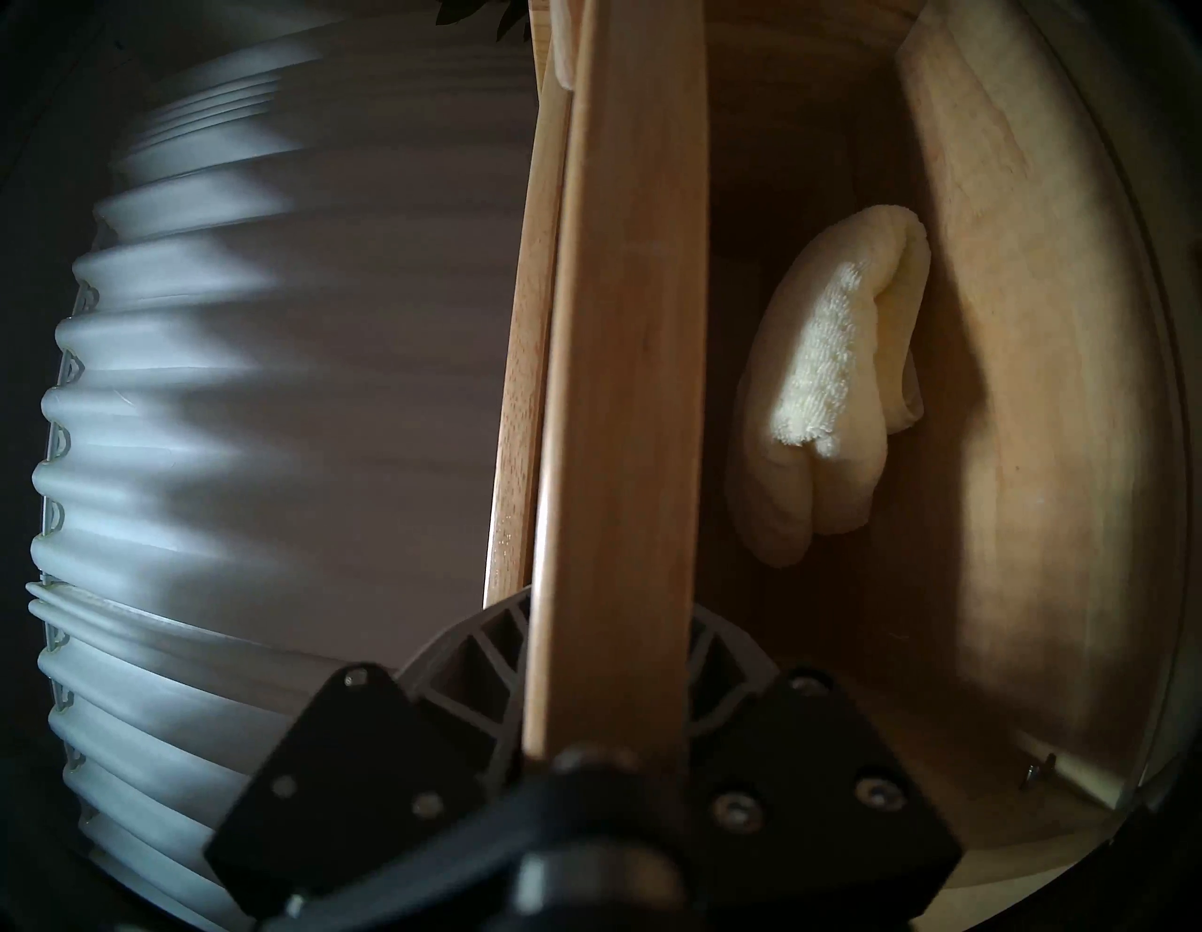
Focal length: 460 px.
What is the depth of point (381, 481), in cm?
103.7
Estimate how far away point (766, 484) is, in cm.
24.3
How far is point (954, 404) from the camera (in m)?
0.20
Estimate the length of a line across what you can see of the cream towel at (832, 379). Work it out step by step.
True size ≈ 18.2 cm
Edges: (811, 534), (855, 214)
Size in the image = √((855 − 811)² + (534 − 214)²) = 323 px
